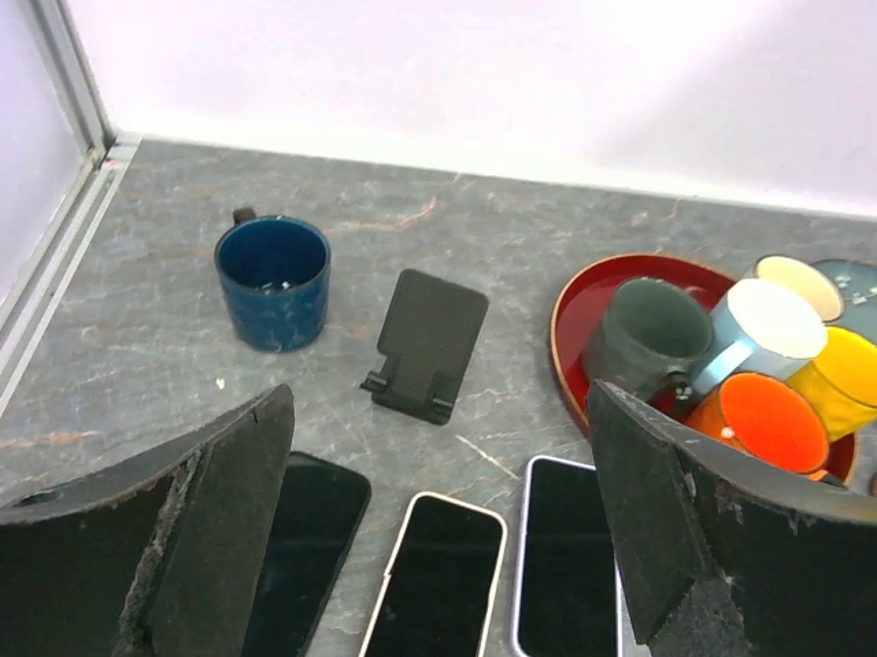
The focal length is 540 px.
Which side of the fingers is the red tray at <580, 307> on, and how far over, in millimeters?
Right by 141 millimeters.
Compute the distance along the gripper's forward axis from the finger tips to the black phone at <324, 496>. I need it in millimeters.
Roughly 76 millimeters.
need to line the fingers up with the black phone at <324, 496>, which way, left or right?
Left.
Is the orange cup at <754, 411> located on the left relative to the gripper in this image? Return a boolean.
False
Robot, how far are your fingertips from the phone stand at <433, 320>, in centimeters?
Roughly 24.5 centimeters.
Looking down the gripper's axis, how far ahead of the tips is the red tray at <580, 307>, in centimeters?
Roughly 29.4 centimeters.
